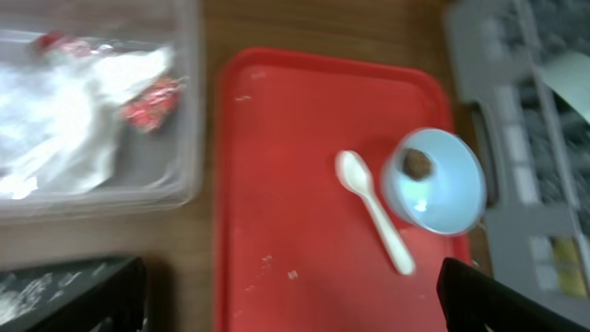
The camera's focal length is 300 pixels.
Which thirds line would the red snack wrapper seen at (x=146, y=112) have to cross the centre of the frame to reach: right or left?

right

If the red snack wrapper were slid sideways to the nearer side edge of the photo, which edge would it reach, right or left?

left

